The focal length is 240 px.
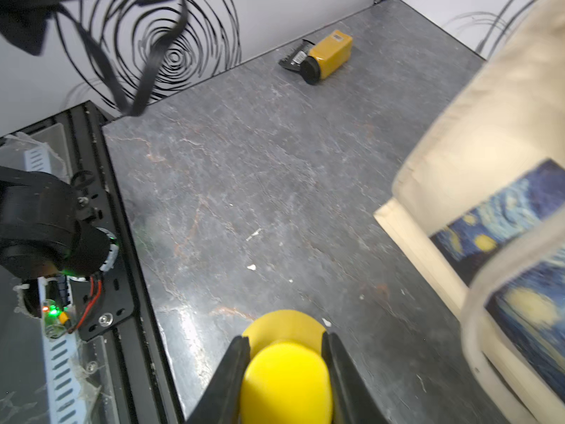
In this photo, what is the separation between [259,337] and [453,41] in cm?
65.4

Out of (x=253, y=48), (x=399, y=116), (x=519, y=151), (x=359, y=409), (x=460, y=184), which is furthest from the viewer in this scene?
(x=253, y=48)

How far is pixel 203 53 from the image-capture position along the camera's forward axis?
1.680ft

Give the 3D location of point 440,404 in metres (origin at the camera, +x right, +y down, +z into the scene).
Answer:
(0.172, 0.195, 0.257)

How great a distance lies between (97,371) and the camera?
28.5cm

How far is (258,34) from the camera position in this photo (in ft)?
1.77

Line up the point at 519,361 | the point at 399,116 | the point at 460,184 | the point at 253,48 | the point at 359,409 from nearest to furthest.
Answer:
the point at 359,409 → the point at 460,184 → the point at 519,361 → the point at 399,116 → the point at 253,48

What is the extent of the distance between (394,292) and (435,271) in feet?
0.18

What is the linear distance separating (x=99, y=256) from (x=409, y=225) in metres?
0.41

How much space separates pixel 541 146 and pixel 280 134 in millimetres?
330

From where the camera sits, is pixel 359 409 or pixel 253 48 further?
pixel 253 48

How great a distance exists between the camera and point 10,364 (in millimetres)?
294

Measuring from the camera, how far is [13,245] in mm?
220

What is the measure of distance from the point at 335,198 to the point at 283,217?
0.08m

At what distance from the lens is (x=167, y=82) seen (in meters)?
0.52

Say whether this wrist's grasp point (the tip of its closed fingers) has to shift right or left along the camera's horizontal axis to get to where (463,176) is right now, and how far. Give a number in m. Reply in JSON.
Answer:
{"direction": "right", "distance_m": 0.142}

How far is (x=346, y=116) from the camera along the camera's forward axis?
1.390 ft

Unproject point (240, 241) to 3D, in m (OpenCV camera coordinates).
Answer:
(-0.061, 0.039, 0.344)

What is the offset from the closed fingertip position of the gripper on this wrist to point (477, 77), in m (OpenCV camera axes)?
(0.121, -0.128, 0.051)

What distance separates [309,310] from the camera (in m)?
0.30

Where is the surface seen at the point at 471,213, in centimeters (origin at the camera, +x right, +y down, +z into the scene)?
(15.5, 0.1, 19.3)

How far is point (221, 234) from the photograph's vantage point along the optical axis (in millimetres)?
349

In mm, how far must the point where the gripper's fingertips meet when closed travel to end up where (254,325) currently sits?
17

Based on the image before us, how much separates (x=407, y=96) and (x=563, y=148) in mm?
344

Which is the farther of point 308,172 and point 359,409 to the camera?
point 308,172

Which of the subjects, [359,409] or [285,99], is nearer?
[359,409]

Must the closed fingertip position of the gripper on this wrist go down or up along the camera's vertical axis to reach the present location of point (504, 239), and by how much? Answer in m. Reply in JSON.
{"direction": "up", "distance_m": 0.031}
